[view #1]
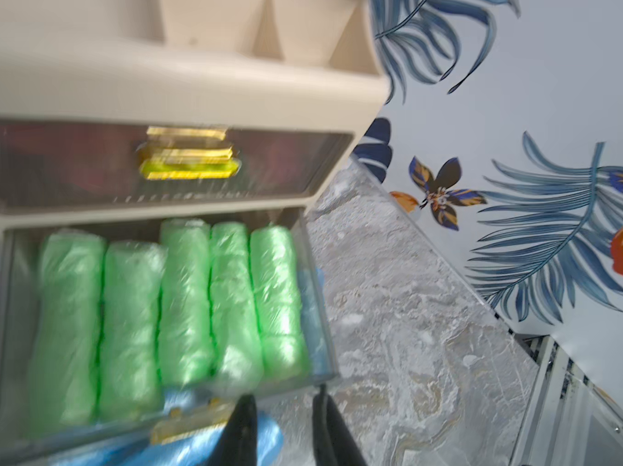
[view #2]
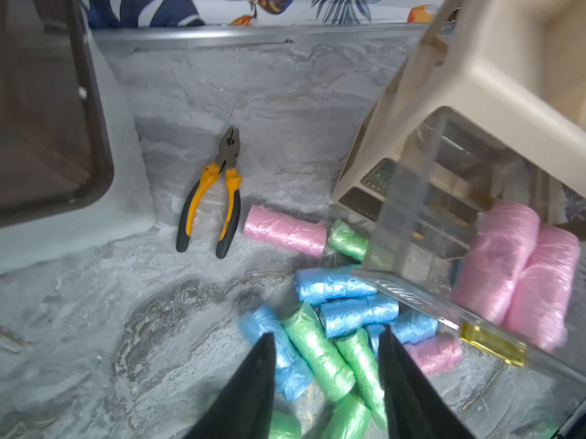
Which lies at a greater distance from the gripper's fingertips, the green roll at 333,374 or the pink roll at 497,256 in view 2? the green roll
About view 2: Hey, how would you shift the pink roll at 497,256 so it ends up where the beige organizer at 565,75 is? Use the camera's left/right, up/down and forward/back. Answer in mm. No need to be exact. right: 48 millimetres, up: 128 millimetres, back: 6 millimetres
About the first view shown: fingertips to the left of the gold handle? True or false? false
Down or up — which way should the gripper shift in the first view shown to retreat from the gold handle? down
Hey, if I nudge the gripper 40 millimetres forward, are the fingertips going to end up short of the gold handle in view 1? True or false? true
